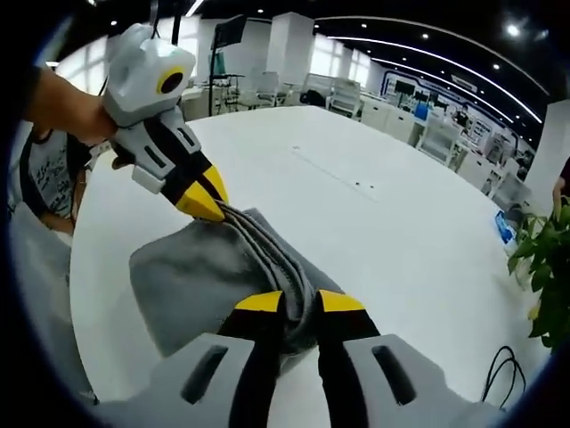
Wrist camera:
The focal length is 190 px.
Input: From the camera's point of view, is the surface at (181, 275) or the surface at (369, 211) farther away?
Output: the surface at (369, 211)
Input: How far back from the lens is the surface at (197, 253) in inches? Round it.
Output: 7 inches
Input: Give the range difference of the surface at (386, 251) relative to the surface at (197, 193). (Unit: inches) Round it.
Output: 4 inches
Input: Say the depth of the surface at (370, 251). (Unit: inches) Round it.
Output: 10 inches
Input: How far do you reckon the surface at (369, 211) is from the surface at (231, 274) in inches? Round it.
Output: 10 inches
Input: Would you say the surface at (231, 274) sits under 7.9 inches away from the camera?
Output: yes
